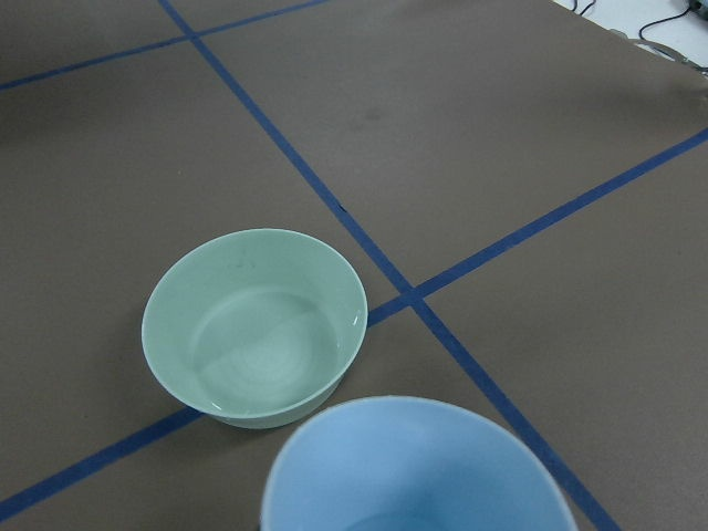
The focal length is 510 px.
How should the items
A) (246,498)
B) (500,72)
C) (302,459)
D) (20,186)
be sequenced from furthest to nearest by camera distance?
(500,72) > (20,186) > (246,498) > (302,459)

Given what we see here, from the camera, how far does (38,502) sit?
25.8 cm

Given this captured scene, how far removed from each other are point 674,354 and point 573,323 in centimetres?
6.2

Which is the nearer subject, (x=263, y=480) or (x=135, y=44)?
(x=263, y=480)

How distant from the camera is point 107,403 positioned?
0.291m

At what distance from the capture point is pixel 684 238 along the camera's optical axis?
0.376 meters

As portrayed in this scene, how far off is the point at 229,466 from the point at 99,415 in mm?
82

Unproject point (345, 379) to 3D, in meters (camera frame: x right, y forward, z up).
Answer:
(-0.005, 0.303, -0.069)

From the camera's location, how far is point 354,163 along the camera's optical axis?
0.423m

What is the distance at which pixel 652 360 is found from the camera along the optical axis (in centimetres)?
31.4

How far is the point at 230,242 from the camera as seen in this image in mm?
312

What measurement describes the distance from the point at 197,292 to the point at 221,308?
0.020m

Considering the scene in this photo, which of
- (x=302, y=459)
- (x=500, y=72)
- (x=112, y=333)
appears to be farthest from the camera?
(x=500, y=72)

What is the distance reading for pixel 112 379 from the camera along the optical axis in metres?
0.300

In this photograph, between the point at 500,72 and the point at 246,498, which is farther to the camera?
the point at 500,72

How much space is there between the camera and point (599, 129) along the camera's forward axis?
1.492 ft

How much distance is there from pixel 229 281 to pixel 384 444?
178 millimetres

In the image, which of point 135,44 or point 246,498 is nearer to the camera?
point 246,498

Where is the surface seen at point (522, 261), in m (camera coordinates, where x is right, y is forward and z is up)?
(0.119, 0.361, 0.001)

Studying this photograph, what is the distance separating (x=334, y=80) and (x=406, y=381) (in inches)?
12.59

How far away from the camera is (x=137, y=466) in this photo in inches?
10.62

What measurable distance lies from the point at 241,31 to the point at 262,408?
0.438 metres

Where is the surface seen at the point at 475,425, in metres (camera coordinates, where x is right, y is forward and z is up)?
(0.042, 0.178, -0.057)
